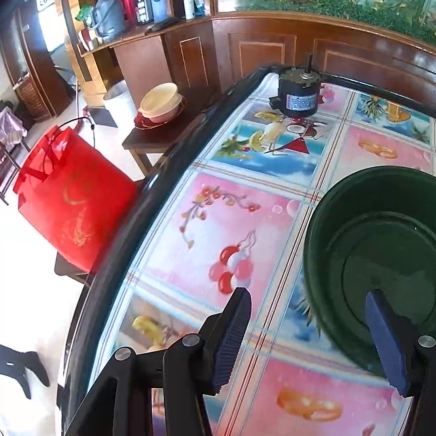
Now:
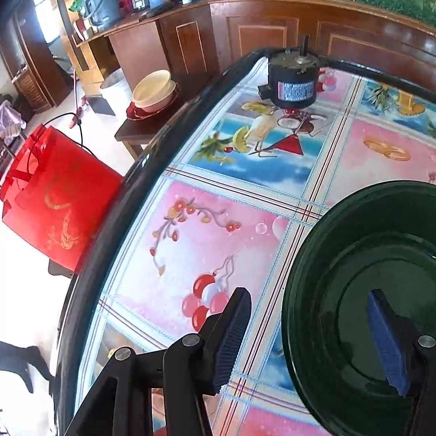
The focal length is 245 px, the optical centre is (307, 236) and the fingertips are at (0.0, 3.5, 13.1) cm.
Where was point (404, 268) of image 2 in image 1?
[396, 241]
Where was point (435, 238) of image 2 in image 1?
[422, 217]
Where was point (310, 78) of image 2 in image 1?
[313, 91]
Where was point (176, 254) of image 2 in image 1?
[204, 231]
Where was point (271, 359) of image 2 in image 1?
[288, 314]
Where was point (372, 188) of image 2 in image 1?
[364, 171]
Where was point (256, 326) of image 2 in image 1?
[274, 287]
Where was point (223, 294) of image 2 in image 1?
[246, 262]
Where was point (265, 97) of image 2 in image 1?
[275, 107]
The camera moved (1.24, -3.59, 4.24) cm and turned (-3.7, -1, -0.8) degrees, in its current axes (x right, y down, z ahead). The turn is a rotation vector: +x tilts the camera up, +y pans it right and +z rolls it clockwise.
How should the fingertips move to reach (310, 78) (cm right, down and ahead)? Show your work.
Match in image 1: (313, 91)
Lens distortion: too large to triangulate
Estimated depth ≈ 22.1 cm
Right of the camera ≈ 0.3 cm
Down from the camera ≈ -16.8 cm
From the fingertips = (right, down, depth) − fingertips = (0.3, -16.8, 22.1) − (0.0, 3.5, 13.1) = (0.3, -20.3, 9.0) cm
Between the fingers? no
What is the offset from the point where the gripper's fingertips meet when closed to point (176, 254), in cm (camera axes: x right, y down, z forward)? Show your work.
Match in image 1: (204, 231)
Lens distortion: too large to triangulate
Estimated depth ≈ 18.0 cm
Right of the camera ≈ -10.8 cm
Down from the camera ≈ 1.6 cm
From the fingertips = (right, down, depth) − fingertips = (-10.8, 1.6, 18.0) − (0.0, 3.5, 13.1) = (-10.8, -1.9, 4.9) cm
Between the fingers? no
